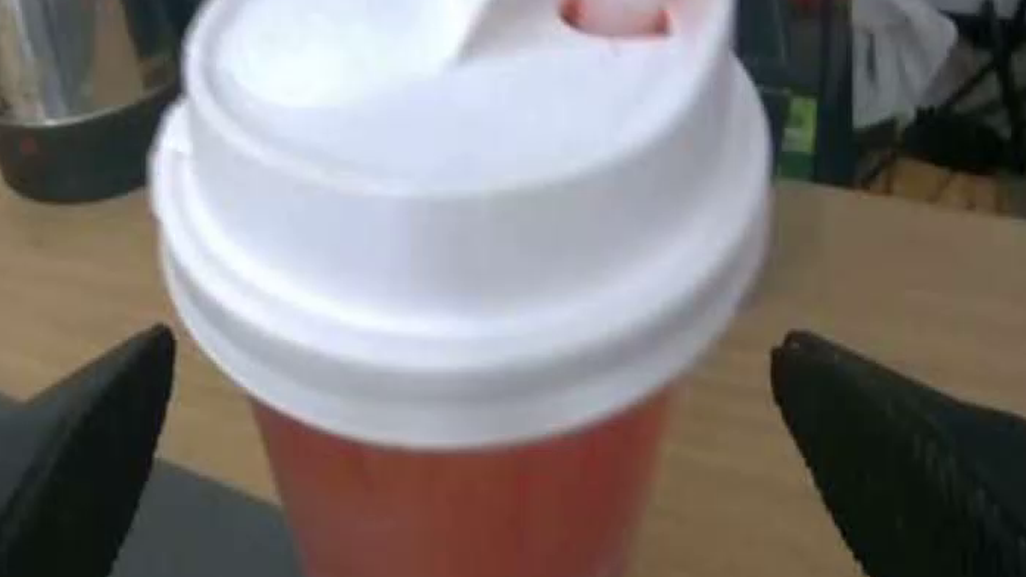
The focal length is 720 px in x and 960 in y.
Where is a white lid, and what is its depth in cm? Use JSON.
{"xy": [486, 253], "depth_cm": 7.8}
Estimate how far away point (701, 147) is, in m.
0.08
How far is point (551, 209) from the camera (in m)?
0.08
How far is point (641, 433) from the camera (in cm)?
10.2
